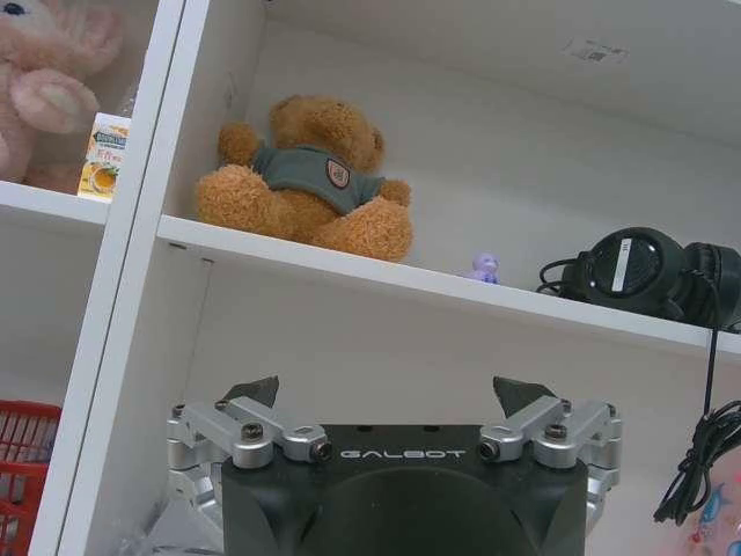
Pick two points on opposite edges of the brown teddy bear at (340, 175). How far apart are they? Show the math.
True span ≈ 21.6 cm
Endpoints: (220, 150), (409, 190)
Span in the image = sqrt((409 - 220)^2 + (190 - 150)^2) = 193 px
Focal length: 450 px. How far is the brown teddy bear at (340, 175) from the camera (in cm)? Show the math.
Depth = focal length * true span / span in the image = 450 * 21.6 / 193 = 50.4 cm
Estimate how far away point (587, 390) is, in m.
0.645
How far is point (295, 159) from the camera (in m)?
0.491
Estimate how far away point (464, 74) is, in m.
0.643
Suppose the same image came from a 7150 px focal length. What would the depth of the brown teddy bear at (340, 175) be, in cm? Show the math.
Depth = focal length * true span / span in the image = 7150 * 21.6 / 193 = 800.2 cm
